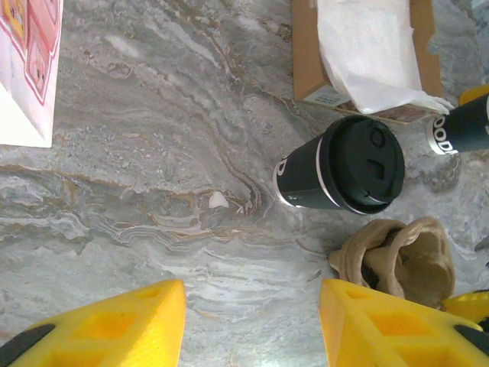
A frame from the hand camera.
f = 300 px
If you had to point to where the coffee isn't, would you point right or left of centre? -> Left
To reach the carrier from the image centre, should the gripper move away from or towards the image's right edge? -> Towards
